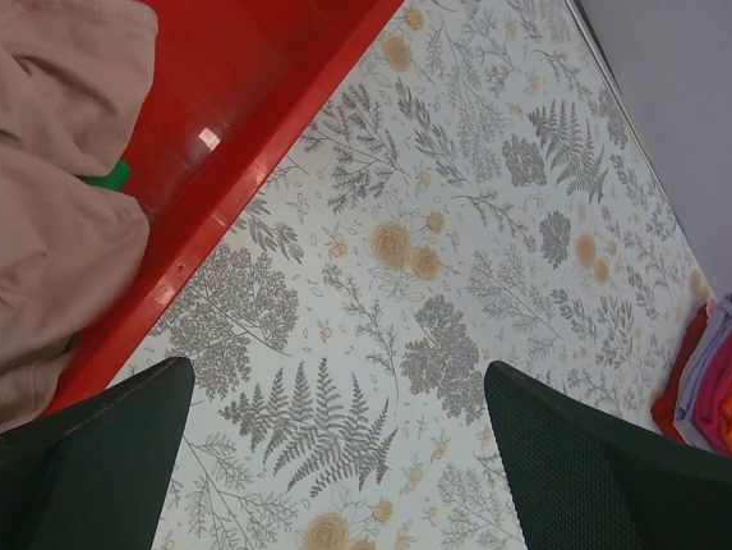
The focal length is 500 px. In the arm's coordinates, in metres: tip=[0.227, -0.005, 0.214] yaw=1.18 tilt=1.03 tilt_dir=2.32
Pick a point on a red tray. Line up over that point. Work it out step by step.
Red tray: at (248, 69)
Going straight down, the gripper lands at: (153, 342)
Gap right in the image ≈ 0.057 m
Gap up in the image ≈ 0.185 m
Image right, in the arm's axes = (cos(yaw), sin(yaw)) = (cos(1.18), sin(1.18)) = (0.381, 0.925)
Image up, in the arm's axes = (-sin(yaw), cos(yaw)) = (-0.925, 0.381)
Move = gap right × image right + gap up × image up = 0.057 × (0.381, 0.925) + 0.185 × (-0.925, 0.381) = (-0.149, 0.123) m
Goal = tip + move = (0.227, -0.005) + (-0.149, 0.123) = (0.078, 0.118) m
Length of the move = √((-0.149)² + 0.123²) = 0.193 m
Lined up before the move (within 0.02 m)? 0.193 ≥ 0.02, so no
